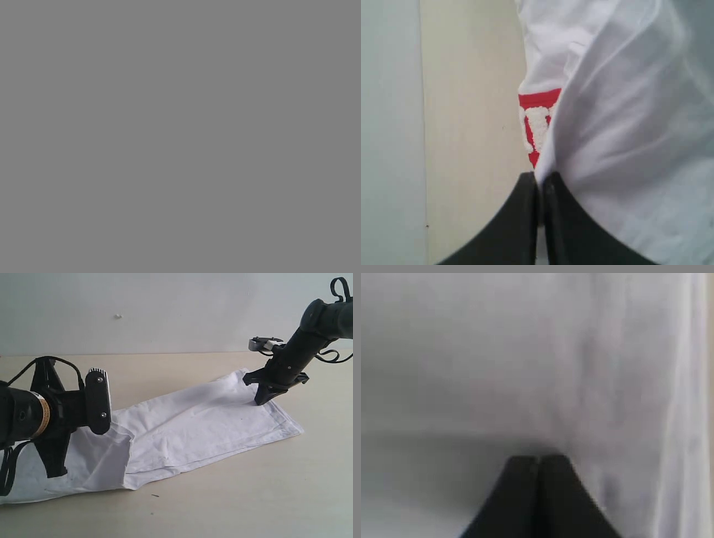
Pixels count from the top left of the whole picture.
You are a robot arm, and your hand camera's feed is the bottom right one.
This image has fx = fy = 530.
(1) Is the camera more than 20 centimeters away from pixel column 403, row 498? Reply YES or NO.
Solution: NO
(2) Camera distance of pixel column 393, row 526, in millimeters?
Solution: 127 millimeters
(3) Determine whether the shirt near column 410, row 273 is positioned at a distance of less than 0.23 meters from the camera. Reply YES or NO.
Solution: YES
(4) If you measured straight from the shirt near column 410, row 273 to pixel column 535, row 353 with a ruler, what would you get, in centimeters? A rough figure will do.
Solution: 3 centimeters
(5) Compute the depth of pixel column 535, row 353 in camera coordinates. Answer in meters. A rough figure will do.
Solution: 0.11 meters
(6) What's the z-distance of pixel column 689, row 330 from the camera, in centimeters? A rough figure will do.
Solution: 11 centimeters
